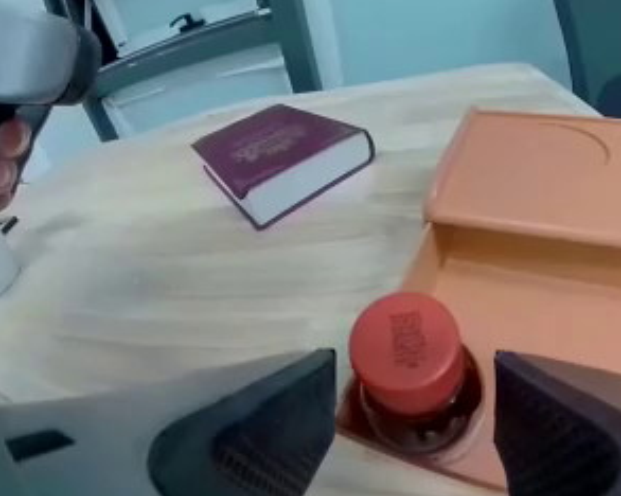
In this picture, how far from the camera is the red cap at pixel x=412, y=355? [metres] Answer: 0.077 m
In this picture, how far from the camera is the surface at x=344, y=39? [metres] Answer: 0.894 m
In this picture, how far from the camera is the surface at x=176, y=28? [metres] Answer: 1.077 m
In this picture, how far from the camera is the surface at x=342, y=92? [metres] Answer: 0.621 m
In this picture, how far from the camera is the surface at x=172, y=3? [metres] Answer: 1.023 m
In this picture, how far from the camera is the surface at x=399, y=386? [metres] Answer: 0.073 m
